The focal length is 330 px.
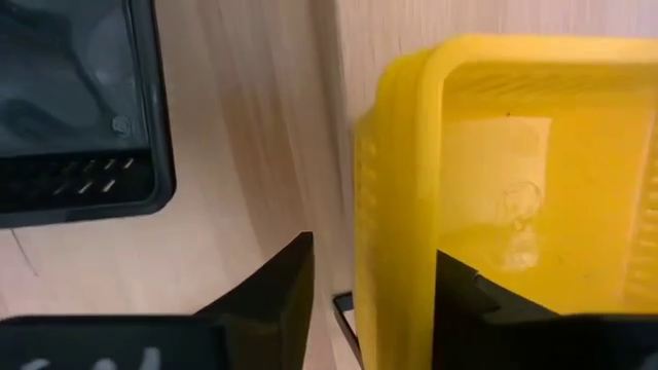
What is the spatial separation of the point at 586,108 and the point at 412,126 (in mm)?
112

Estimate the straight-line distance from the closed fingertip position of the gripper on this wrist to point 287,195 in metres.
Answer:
0.076

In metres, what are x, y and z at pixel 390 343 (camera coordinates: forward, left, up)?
(0.079, -0.015, -0.038)

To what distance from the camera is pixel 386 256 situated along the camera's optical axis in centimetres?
7.9

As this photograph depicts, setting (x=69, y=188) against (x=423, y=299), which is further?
(x=69, y=188)

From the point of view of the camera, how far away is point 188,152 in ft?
0.520

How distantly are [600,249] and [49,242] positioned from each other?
250 mm

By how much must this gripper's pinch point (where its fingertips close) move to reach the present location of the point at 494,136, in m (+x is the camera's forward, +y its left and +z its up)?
(0.021, -0.055, 0.038)

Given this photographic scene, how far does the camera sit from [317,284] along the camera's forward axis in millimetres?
191

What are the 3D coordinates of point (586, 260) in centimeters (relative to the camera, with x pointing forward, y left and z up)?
(14.7, -11.5, -3.3)

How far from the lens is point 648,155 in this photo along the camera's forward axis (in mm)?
141

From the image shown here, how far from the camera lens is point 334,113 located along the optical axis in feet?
0.567

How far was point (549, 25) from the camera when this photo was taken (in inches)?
5.66

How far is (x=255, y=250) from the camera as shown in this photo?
178mm

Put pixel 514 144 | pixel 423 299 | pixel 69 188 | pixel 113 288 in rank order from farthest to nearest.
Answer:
pixel 113 288 → pixel 514 144 → pixel 69 188 → pixel 423 299

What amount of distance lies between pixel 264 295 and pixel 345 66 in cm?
9.1

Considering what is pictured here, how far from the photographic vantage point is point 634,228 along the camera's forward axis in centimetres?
14.6

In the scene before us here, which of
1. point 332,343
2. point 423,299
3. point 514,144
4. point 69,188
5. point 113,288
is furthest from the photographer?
point 332,343

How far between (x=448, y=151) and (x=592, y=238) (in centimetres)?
8.2

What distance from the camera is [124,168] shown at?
0.128m

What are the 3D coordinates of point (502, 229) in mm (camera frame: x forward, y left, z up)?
(140, -74, -18)

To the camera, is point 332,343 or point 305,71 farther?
point 332,343

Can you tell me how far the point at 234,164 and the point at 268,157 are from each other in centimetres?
1.7

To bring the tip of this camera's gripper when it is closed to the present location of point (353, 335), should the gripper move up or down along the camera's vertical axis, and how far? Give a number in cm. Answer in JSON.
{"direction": "down", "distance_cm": 7.1}

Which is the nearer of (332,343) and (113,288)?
(113,288)

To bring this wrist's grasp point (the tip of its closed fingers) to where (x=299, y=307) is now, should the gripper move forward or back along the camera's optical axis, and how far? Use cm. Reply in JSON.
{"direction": "back", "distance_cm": 3.4}

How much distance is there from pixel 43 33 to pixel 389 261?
161 mm
